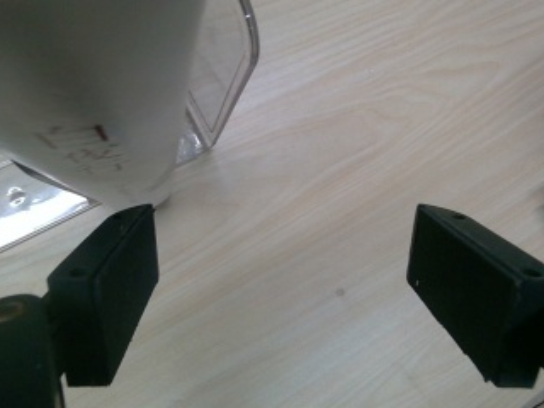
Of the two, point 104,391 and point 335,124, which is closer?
point 104,391

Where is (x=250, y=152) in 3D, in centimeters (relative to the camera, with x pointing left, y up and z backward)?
(1.5, 3.5, -24.8)

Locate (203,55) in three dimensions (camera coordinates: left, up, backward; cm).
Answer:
(4.6, 9.9, -24.3)

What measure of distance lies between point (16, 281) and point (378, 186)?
0.800 ft

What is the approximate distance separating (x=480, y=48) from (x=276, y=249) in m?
0.23

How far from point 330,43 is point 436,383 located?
0.26 metres

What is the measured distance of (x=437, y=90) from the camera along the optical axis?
0.948 feet

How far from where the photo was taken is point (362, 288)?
26.5 cm

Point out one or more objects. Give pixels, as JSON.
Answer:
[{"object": "white sheet", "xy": [46, 94]}, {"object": "clear holder", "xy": [226, 77]}]

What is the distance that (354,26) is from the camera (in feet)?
0.90

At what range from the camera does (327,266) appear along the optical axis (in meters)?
0.26

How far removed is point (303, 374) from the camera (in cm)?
25.0

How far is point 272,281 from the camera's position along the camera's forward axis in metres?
0.25

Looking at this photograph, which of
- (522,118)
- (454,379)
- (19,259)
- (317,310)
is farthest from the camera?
(522,118)

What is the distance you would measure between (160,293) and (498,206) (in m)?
0.26

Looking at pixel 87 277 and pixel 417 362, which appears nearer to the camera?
pixel 87 277

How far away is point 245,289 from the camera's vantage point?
0.24 meters

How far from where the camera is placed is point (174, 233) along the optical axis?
23.2 cm
